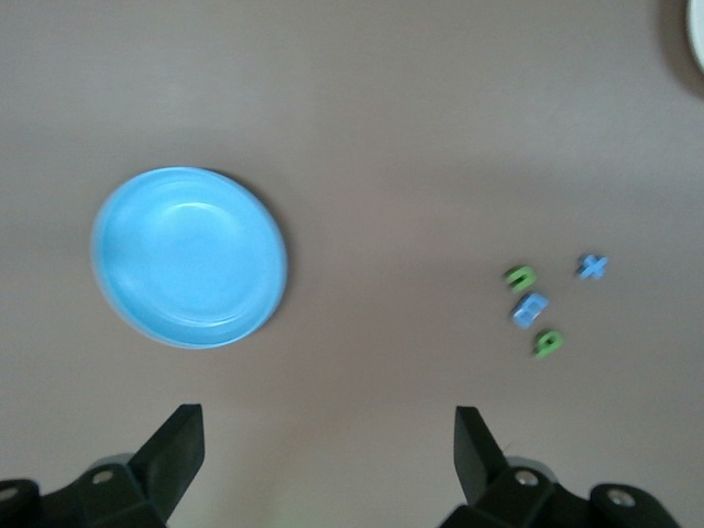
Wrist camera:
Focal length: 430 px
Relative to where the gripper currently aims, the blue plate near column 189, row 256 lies 6.8 inches to the left and 1.9 inches up.
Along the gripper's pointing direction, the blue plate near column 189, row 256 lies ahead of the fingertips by 12.1 inches.
